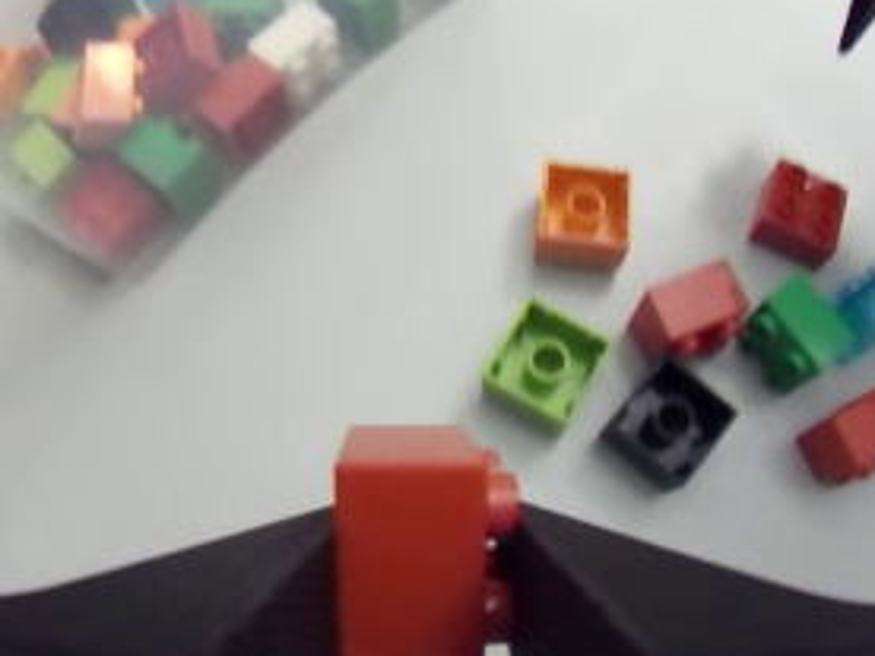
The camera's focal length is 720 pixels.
the orange brick @ (578, 232) aperture needed: 0.032 meters.
